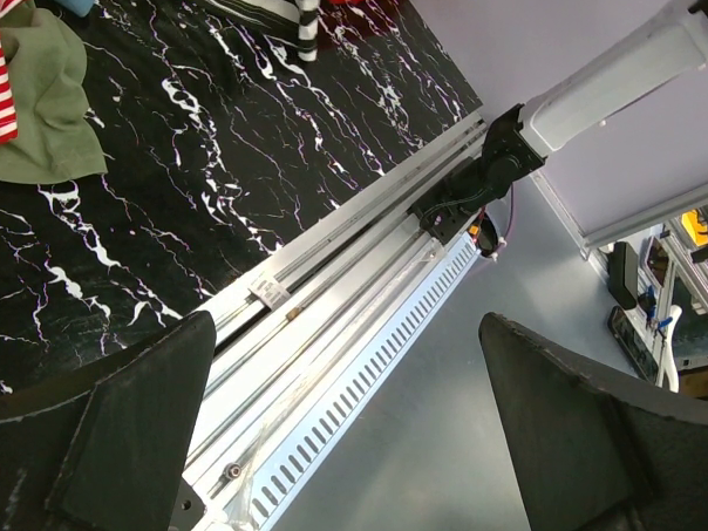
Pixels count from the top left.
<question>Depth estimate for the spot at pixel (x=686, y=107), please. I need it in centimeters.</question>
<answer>About 71.4 centimeters from the camera.</answer>
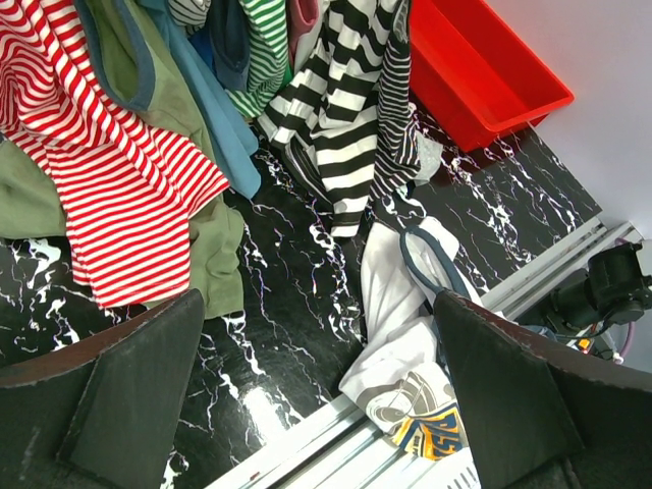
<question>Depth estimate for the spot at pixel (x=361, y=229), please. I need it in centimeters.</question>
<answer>About 56.2 centimeters from the camera.</answer>
